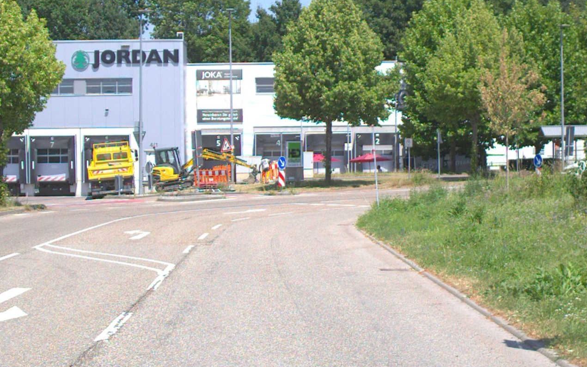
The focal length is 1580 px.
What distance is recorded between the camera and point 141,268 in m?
23.9

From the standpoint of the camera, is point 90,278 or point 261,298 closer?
point 261,298

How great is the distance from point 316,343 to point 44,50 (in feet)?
139

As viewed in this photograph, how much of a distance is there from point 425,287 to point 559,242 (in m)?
3.55

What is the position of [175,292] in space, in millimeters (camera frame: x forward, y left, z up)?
(19398, 1448, -1330)

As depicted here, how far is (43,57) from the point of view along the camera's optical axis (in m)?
54.1

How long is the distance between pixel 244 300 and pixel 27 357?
5998mm

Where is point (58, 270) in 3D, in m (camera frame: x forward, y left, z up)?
(23.55, 3.52, -1.28)

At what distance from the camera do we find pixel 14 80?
5358 cm

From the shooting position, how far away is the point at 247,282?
2112 cm

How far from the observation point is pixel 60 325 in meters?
15.2

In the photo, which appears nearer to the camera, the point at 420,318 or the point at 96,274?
the point at 420,318

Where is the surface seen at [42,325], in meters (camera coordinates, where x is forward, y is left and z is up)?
(15.16, 2.41, -1.35)

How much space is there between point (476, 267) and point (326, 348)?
27.9 feet

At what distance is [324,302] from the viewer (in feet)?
59.4

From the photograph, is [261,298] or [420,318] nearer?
[420,318]

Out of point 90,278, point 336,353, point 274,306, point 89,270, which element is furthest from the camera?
point 89,270

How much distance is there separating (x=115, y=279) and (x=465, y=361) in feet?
31.9

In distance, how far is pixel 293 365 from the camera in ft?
40.2

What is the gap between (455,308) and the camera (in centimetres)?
1768

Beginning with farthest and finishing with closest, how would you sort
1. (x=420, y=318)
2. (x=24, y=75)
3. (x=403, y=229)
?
1. (x=24, y=75)
2. (x=403, y=229)
3. (x=420, y=318)

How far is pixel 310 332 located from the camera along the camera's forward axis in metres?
14.9

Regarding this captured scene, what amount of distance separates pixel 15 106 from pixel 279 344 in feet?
134
